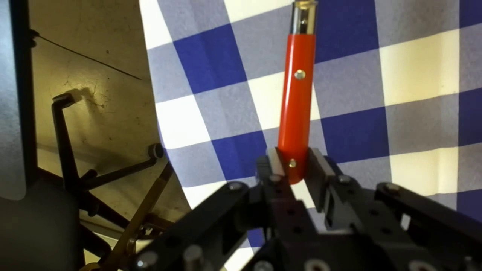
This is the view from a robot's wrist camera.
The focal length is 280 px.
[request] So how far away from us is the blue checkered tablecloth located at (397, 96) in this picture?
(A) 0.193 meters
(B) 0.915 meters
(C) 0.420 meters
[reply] A
